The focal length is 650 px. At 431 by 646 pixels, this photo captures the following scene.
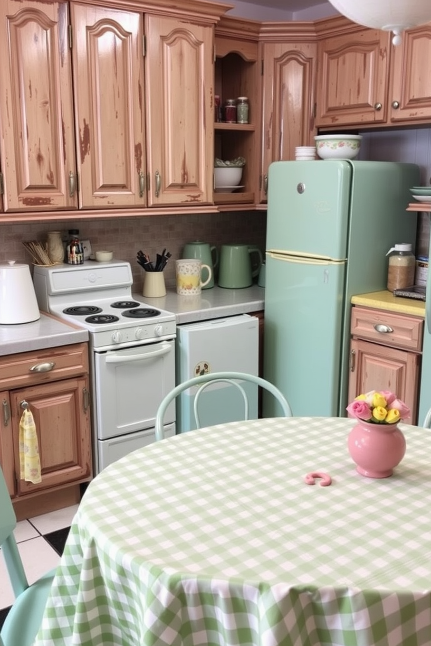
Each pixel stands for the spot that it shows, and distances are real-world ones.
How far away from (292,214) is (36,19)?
4.81ft

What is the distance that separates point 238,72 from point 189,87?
0.56 m

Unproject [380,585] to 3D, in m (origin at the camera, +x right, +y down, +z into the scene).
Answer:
(0.29, 0.47, 1.17)

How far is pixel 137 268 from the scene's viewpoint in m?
3.68

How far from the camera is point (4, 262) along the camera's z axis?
3.18 m

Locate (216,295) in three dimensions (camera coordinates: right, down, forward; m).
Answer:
(0.01, -0.15, 3.60)

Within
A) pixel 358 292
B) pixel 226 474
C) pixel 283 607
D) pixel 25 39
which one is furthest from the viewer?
pixel 358 292

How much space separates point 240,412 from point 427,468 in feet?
5.77

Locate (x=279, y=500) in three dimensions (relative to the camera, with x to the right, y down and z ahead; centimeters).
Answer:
(15, 40, 149)

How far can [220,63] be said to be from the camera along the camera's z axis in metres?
3.75

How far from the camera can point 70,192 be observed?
9.79ft

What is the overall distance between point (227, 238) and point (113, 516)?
284cm

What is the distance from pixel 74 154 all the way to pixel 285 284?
1228 millimetres

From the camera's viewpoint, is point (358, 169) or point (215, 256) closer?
point (358, 169)

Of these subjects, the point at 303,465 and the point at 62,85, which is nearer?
the point at 303,465

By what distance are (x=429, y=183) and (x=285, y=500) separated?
2466mm

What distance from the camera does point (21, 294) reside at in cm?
291

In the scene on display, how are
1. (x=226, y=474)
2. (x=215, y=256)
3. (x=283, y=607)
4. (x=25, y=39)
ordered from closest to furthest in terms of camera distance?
(x=283, y=607) → (x=226, y=474) → (x=25, y=39) → (x=215, y=256)

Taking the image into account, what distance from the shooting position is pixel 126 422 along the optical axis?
9.82 feet

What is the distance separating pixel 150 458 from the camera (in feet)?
5.64

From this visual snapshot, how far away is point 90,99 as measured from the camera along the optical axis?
2.96 m

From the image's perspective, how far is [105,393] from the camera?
2.89 meters

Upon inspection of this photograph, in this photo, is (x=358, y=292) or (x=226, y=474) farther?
(x=358, y=292)
